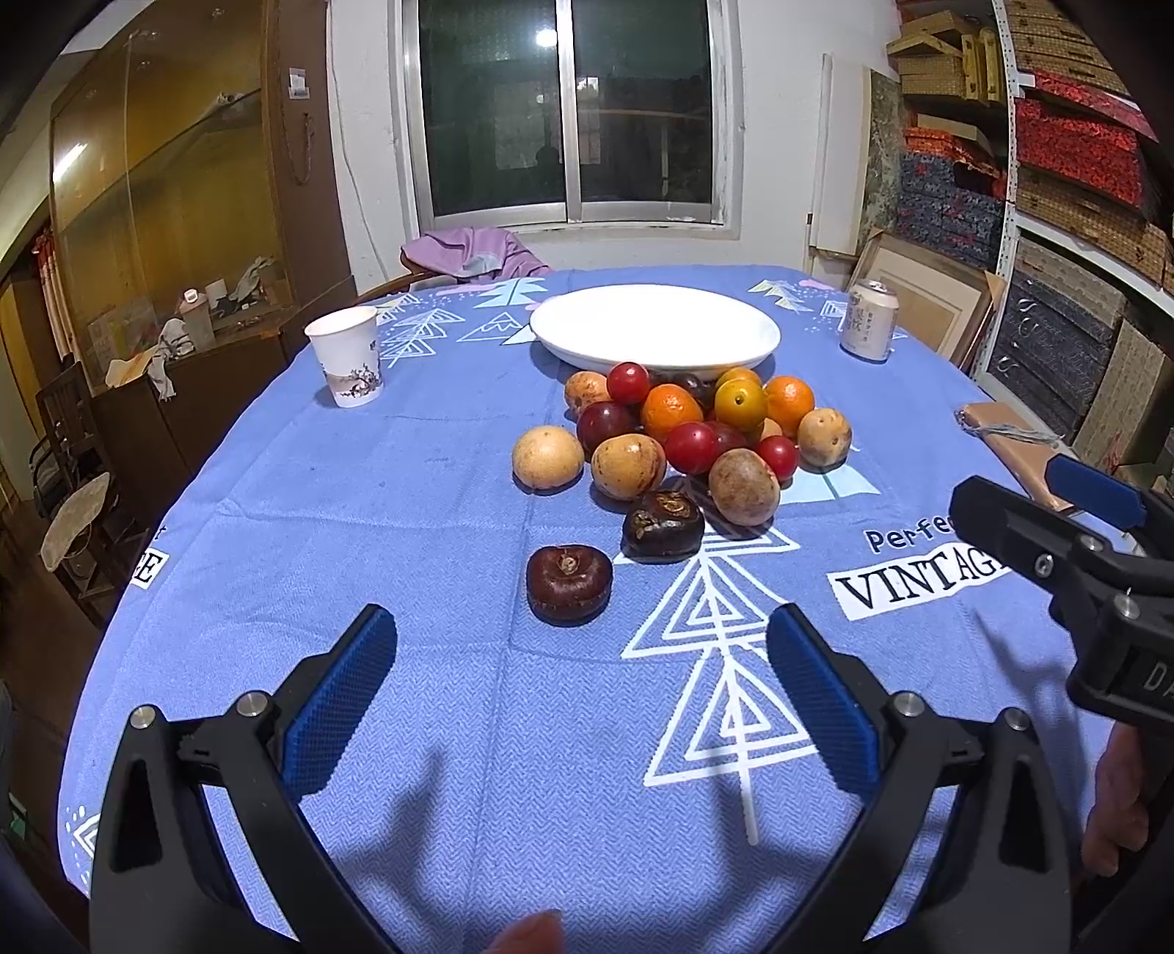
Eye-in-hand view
Input: After mirroring the image left-to-right, is the white paper cup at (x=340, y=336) on the right or left side?
Output: right
Input: To carry the white paper cup over to the dark fruit at (x=569, y=581), should the arm head toward the left side of the frame?
Output: no
Input: When rendering a z-buffer whose values increase with distance from the camera, which has the smaller value, the dark fruit at (x=569, y=581) or the white paper cup?
Output: the dark fruit
Input: Suppose you tipped the photo onto its side so its top edge faced right. Which of the white paper cup or the dark fruit at (x=569, y=581) would sit nearer the left edge?
Output: the dark fruit
